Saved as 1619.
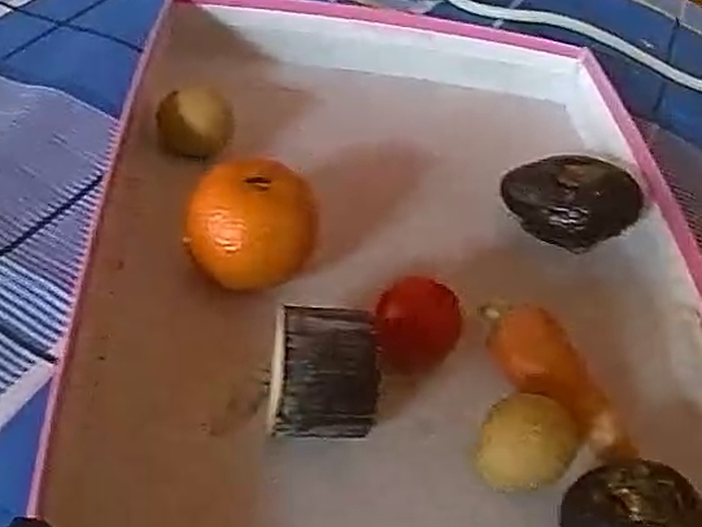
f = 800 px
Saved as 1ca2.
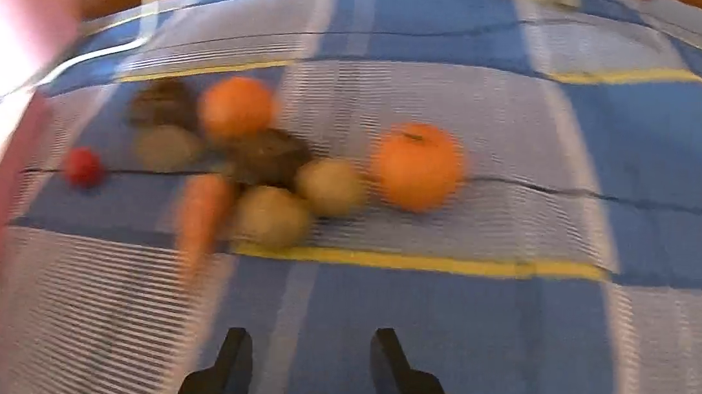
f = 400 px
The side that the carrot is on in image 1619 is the right.
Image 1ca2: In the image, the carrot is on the left.
